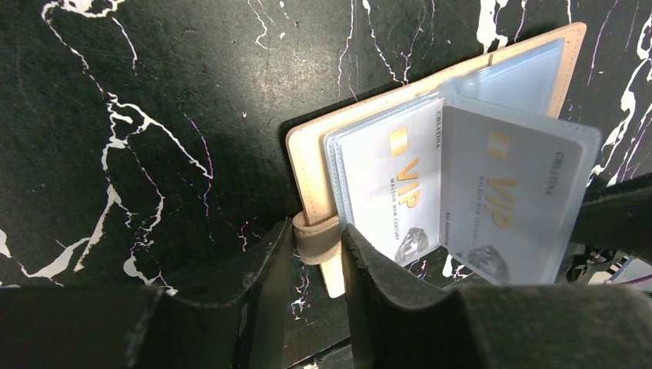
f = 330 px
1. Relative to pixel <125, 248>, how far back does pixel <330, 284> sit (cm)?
5.3 centimetres
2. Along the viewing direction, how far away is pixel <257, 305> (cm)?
7.4 centimetres
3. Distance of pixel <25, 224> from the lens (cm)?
10.4 centimetres
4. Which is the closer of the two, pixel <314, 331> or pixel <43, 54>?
pixel <43, 54>
